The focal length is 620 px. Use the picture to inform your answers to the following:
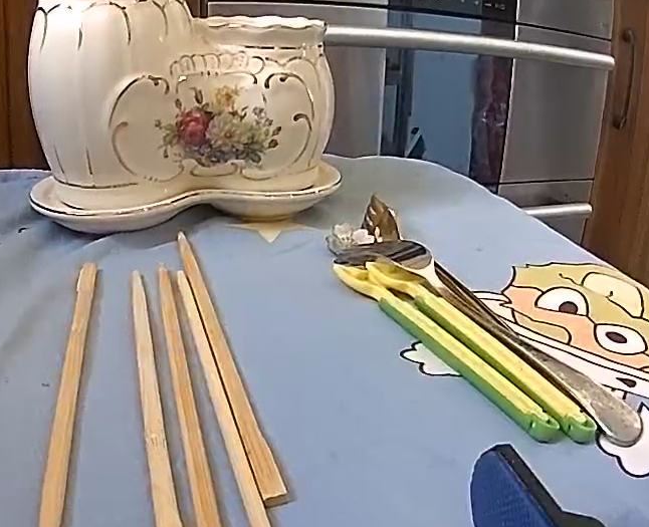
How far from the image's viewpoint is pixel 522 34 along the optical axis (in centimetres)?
72.5

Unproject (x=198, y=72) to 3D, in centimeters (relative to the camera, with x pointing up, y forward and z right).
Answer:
(10.1, 30.9, -6.4)

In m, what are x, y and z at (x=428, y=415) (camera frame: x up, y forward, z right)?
(-0.051, 0.206, 0.037)

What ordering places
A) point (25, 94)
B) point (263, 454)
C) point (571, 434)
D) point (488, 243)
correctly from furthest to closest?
1. point (25, 94)
2. point (488, 243)
3. point (571, 434)
4. point (263, 454)

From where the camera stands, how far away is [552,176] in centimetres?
83.9

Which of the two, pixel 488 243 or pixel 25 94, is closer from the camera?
pixel 488 243

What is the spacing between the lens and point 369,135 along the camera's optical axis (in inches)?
26.87

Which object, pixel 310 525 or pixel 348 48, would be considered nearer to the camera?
pixel 310 525

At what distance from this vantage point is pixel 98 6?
0.27 m

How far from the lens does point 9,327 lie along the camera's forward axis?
0.740 ft

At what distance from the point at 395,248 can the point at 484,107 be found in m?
0.49

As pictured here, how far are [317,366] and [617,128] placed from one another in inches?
32.36

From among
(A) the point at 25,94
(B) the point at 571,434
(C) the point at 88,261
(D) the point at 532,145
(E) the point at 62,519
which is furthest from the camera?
(D) the point at 532,145

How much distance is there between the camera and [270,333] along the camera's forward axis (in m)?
0.25

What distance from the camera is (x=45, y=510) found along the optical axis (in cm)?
14.4

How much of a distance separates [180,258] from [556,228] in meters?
0.66

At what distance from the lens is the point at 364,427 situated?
197 millimetres

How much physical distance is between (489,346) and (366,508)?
0.319 ft

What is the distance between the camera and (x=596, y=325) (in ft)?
0.91

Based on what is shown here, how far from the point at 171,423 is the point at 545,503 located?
12.9cm

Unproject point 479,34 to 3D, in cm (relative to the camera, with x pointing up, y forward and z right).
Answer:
(27.3, 69.7, 19.4)

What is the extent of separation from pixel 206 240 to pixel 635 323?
0.23m

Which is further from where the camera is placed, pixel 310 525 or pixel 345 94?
pixel 345 94
